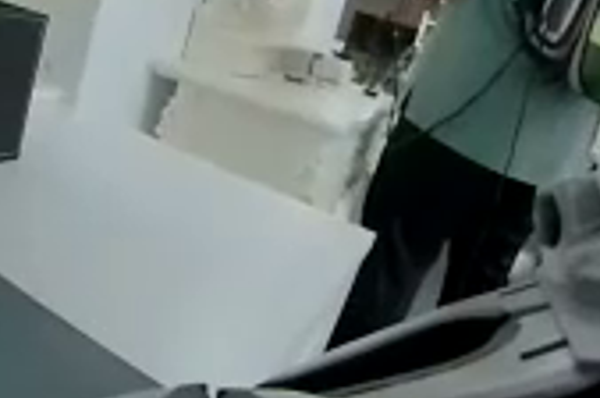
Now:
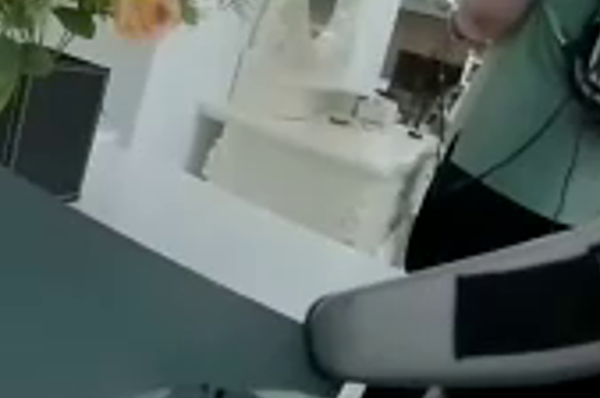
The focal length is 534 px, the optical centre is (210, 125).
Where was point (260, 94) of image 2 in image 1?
[215, 51]
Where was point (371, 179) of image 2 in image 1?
[327, 136]
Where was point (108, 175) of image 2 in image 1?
[51, 136]
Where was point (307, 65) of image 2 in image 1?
[262, 23]
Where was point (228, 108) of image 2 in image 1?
[182, 66]
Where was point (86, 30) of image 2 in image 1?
out of view
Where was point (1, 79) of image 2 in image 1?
out of view
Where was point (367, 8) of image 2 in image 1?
out of view
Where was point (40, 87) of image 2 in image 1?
out of view
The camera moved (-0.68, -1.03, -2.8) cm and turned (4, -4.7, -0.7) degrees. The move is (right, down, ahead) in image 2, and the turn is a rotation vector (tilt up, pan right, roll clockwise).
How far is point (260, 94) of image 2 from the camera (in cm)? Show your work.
In image 1: (215, 51)
Lens distortion: small
Without the rotation = (215, 51) rotated by (-4, 4.7, 0.7) degrees = (259, 89)
Shift in y = 89 - 94 = -5 px, too small to triangulate
Depth by eye ≈ 128.9 cm
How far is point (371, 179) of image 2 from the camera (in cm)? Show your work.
In image 1: (327, 136)
Lens distortion: small
Without the rotation = (327, 136) rotated by (-4, 4.7, 0.7) degrees = (374, 176)
Shift in x = 374 - 371 = 3 px, too small to triangulate
Depth by eye ≈ 104.6 cm
